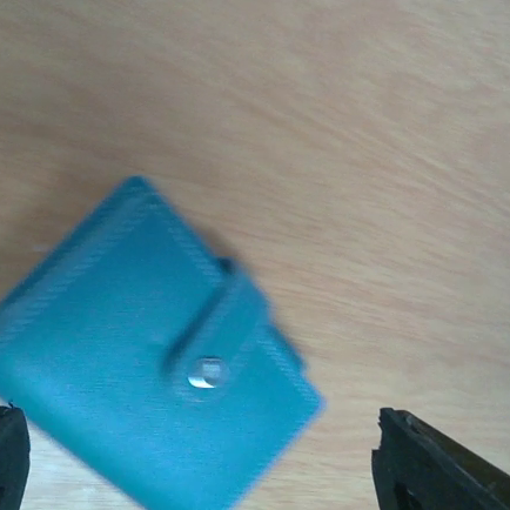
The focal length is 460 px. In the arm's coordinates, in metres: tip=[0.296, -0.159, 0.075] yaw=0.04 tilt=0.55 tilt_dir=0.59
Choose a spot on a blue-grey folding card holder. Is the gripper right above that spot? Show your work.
Blue-grey folding card holder: pixel (136, 346)
Where the gripper would land: (132, 365)
Offset right in the image ≈ 0.001 m
Offset up in the image ≈ 0.006 m
Image right, in the arm's axes = (cos(yaw), sin(yaw)) = (cos(0.04), sin(0.04)) = (0.999, 0.040)
Image up, in the arm's axes = (-sin(yaw), cos(yaw)) = (-0.040, 0.999)
Move = offset right · image right + offset up · image up = 0.001 · (0.999, 0.040) + 0.006 · (-0.040, 0.999) = (0.001, 0.006) m
New position = tip + move = (0.296, -0.159) + (0.001, 0.006) = (0.297, -0.153) m
Length of the move = √(0.001² + 0.006²) = 0.006 m
Lined up (within 0.02 m)? 0.006 < 0.02, so yes
